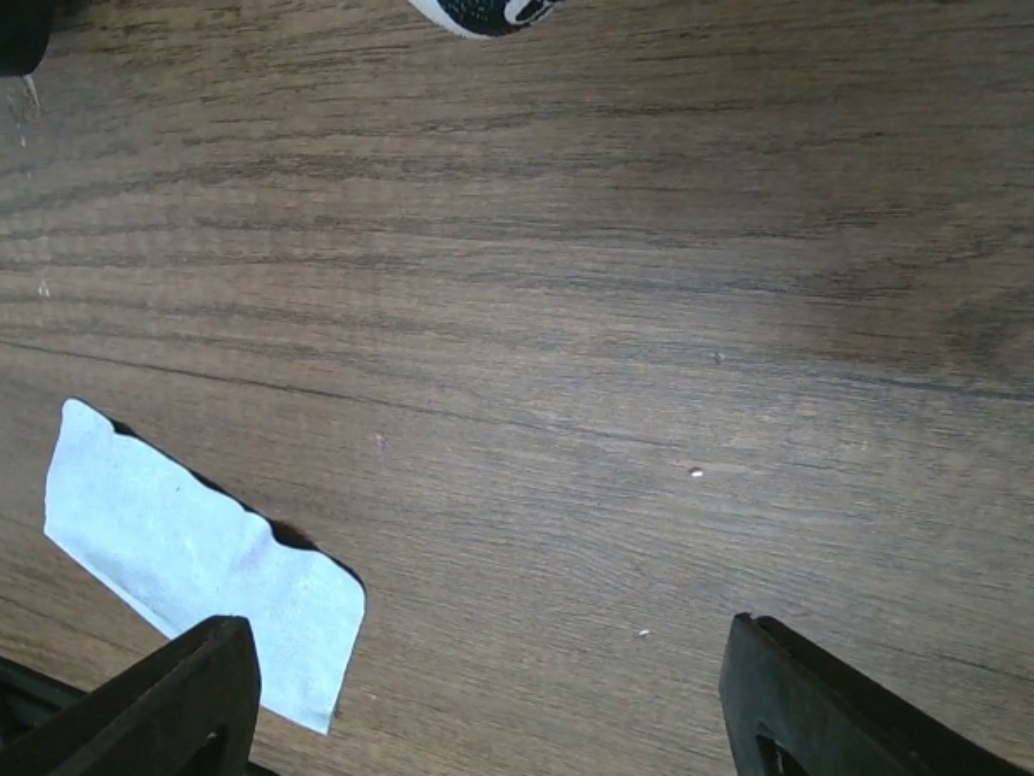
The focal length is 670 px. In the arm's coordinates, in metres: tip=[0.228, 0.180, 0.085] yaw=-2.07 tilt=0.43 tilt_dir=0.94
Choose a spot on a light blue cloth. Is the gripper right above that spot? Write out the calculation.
Light blue cloth: pixel (166, 542)
Spot straight below the gripper: (621, 451)
Offset right in the image ≈ -0.163 m
Offset up in the image ≈ -0.068 m
Image right, in the arm's axes = (cos(yaw), sin(yaw)) = (cos(-2.07), sin(-2.07)) = (-0.479, -0.878)
Image up, in the arm's axes = (-sin(yaw), cos(yaw)) = (0.878, -0.479)
Move = offset right * image right + offset up * image up = -0.163 * (-0.479, -0.878) + (-0.068) * (0.878, -0.479) = (0.018, 0.176) m
New position = tip + move = (0.228, 0.180) + (0.018, 0.176) = (0.246, 0.356) m
Length of the move = sqrt(0.018^2 + 0.176^2) = 0.177 m
Lined up (within 0.02 m)? 0.177 >= 0.02, so no
